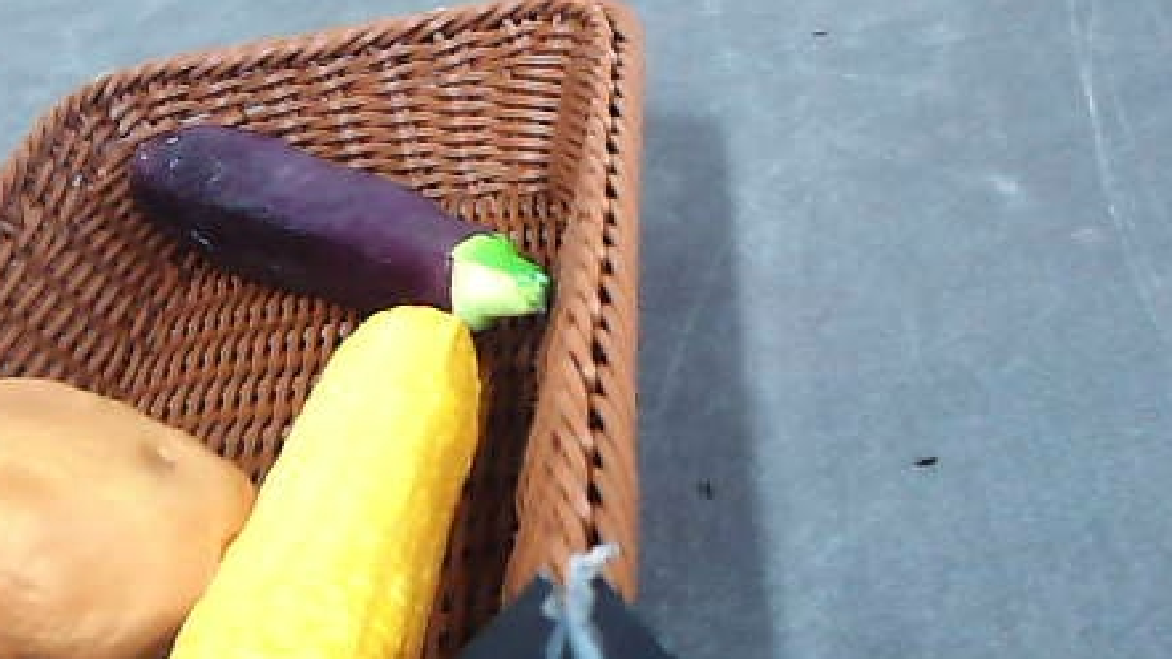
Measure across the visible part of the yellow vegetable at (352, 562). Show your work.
Physical size ≈ 4.1 cm
Endpoints: (253, 508), (432, 606)
Size in the image = sqrt((432 - 253)^2 + (606 - 508)^2) = 204 px
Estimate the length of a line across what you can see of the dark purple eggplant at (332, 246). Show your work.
Physical size ≈ 3.7 cm
Endpoints: (316, 294), (360, 171)
Size in the image = sqrt((360 - 316)^2 + (294 - 171)^2) = 131 px
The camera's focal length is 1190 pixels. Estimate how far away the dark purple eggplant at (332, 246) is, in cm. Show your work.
Depth = focal length * physical size / size in the image = 1190 * 3.7 / 131 = 33.6 cm
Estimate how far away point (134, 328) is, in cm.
36.4
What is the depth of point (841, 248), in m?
0.355
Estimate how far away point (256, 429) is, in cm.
32.3
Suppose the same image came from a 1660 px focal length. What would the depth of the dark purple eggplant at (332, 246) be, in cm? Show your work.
Depth = focal length * physical size / size in the image = 1660 * 3.7 / 131 = 46.9 cm
